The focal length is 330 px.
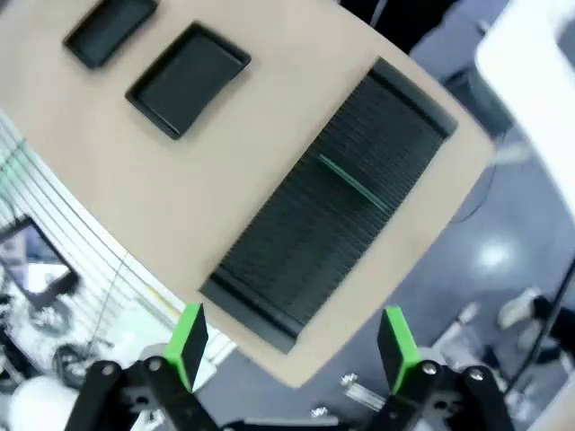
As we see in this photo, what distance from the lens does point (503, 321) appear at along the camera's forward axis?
1.462m

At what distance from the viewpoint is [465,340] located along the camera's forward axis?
1.428m

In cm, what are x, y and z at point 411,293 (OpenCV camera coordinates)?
(60.7, 33.7, 146.8)

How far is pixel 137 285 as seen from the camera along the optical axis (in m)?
0.649

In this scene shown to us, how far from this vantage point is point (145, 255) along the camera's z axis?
51.8 cm

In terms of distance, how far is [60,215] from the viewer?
25.08 inches

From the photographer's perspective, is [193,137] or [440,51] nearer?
[193,137]

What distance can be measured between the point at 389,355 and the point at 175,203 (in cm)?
46.9

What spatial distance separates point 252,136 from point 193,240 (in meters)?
0.199

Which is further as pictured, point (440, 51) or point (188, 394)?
point (440, 51)

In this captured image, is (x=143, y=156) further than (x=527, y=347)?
No

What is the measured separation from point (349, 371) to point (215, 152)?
1343 mm

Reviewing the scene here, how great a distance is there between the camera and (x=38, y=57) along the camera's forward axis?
1.594 ft

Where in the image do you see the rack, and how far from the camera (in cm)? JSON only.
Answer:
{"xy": [332, 206], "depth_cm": 50.7}

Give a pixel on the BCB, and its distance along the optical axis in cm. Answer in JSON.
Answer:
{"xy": [355, 185], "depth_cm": 50.5}

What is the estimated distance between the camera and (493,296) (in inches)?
58.77

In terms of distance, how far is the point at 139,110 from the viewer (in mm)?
474

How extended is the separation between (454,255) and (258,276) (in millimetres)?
1311

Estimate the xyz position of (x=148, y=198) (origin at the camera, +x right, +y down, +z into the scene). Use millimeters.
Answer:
(-238, -43, 514)
